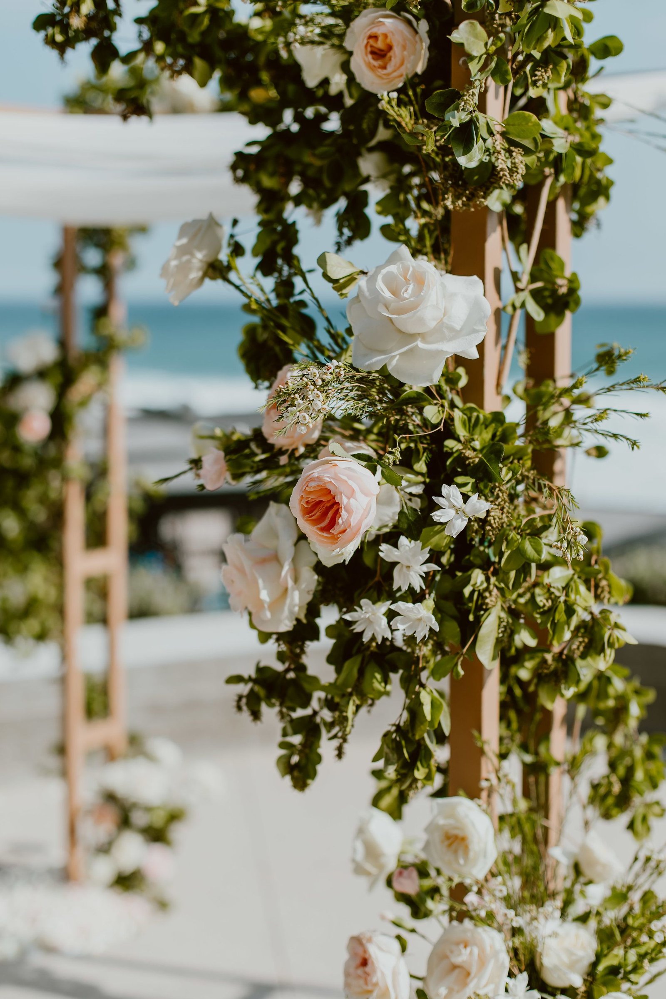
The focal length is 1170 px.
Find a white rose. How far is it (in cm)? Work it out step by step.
Position in the image: (416, 319)
Edge pixels: (351, 326), (489, 310)
Size in pixels = sqrt((489 - 351)**2 + (326 - 310)**2) = 139 px
Real size ~ 11.5 cm
Depth = focal length * real size / size in pixels = 1170 * 11.5 / 139 = 96.8 cm
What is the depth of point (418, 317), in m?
0.955
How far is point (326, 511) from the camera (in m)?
0.952
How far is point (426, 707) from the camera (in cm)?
103.5
